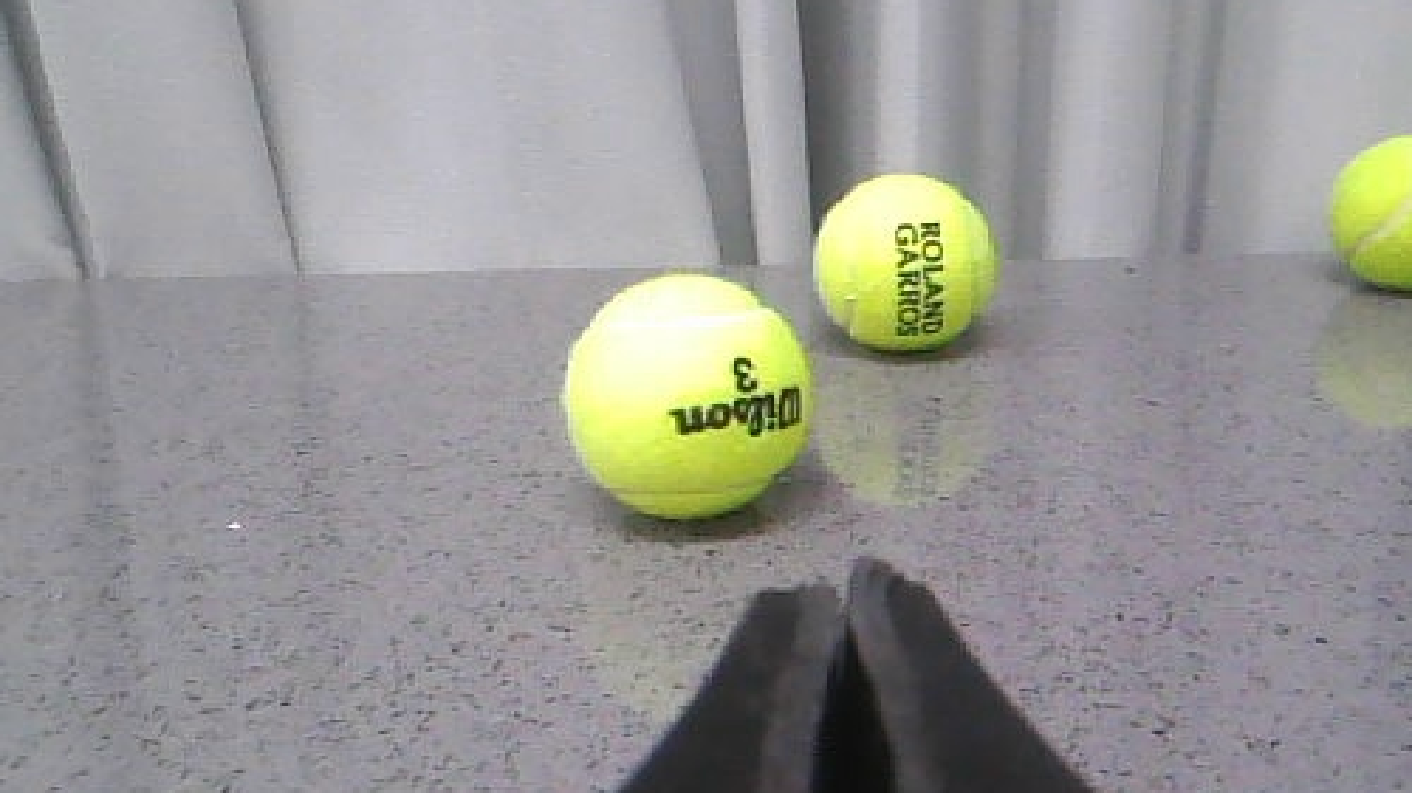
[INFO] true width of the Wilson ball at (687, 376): 66 millimetres.
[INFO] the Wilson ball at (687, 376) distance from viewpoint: 362 millimetres.
